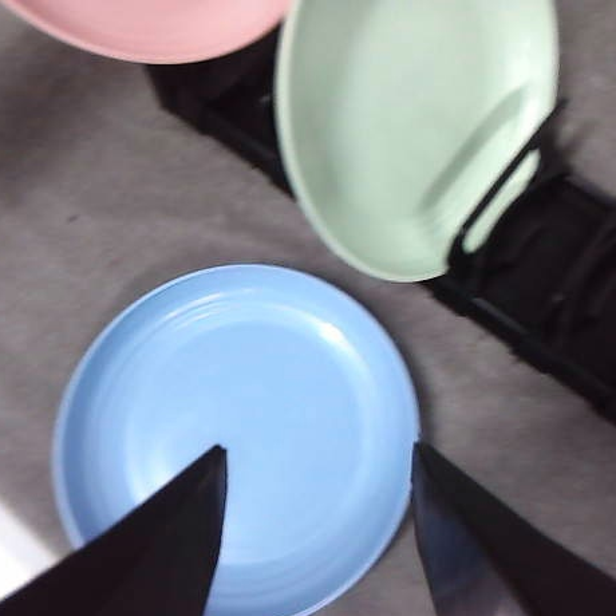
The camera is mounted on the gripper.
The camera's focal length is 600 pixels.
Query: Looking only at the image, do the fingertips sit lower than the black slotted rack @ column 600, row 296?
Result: Yes.
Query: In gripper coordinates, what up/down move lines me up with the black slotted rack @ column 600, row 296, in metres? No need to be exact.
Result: 0.05 meters down.
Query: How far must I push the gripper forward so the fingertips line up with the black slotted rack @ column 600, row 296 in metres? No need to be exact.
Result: 0.24 meters.
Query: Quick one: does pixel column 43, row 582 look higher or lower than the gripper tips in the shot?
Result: Lower.
